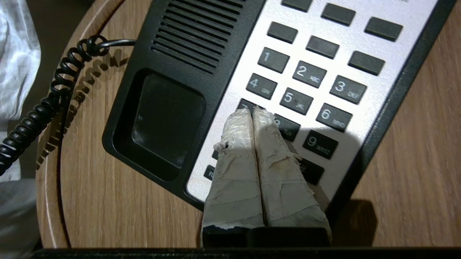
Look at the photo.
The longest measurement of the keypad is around 1.5 centimeters.
